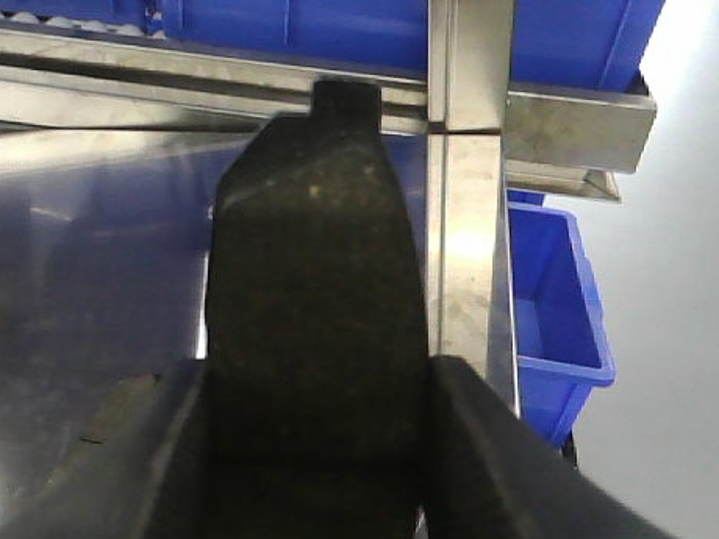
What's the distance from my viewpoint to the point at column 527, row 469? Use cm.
The camera is 8.8cm from the point at column 527, row 469.
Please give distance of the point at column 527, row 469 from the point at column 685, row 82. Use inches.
Just about 107.9in.
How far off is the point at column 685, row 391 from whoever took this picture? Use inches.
Estimated at 63.0in.
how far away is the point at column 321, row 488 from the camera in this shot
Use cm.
Approximately 11.8cm.
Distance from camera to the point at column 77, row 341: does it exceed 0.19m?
Yep
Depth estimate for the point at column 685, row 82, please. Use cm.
Its depth is about 254.6cm.
